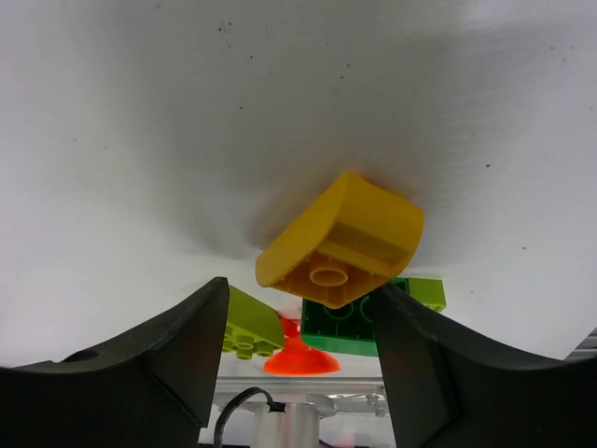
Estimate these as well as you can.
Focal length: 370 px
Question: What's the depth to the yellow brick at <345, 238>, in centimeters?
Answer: 11.0

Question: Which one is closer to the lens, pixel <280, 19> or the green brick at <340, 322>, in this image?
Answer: pixel <280, 19>

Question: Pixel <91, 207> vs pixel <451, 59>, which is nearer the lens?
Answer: pixel <451, 59>

